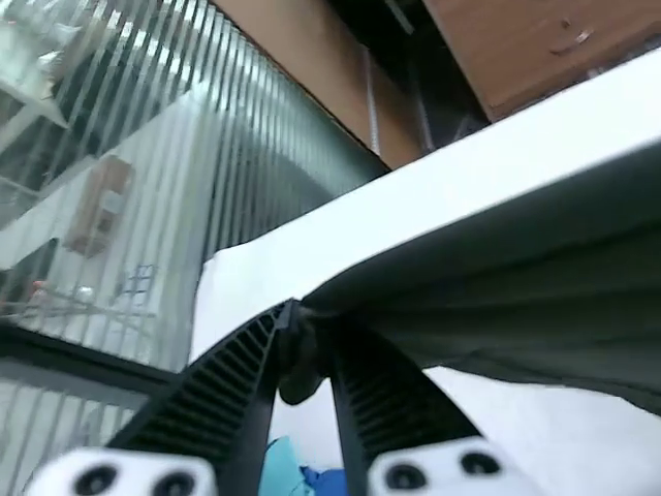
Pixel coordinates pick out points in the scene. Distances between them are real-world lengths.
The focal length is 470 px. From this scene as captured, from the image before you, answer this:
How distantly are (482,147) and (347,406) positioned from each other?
0.463 metres

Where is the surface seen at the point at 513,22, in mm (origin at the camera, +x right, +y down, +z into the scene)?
(542, -667, 1385)

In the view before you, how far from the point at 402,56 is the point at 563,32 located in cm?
101.4

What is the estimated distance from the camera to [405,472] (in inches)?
2.92

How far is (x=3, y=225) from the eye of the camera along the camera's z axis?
2.060 feet

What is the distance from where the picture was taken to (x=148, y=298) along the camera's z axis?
755 mm

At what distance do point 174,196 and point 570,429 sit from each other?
0.776 m

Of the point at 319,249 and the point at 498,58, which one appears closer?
the point at 319,249

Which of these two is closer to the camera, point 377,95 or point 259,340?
point 259,340

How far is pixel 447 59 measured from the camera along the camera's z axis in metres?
2.052

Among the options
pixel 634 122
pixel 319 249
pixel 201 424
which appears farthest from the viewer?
pixel 319 249

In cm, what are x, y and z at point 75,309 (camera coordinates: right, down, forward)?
(-35.7, 8.6, 65.8)

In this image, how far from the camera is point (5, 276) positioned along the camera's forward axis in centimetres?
60.5

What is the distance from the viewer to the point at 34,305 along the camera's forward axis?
616 millimetres

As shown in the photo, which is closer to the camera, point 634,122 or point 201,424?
point 201,424

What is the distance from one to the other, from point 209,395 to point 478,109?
1.898m

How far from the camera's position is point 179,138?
38.34 inches

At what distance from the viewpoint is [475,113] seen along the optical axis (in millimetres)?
1807

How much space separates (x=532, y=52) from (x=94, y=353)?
1456 millimetres

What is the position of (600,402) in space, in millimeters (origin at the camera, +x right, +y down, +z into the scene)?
(189, 108, 328)

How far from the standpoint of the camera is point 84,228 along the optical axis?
0.722 metres

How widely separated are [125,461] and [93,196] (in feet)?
2.561

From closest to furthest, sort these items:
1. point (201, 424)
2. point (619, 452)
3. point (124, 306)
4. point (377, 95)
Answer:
point (201, 424)
point (619, 452)
point (124, 306)
point (377, 95)
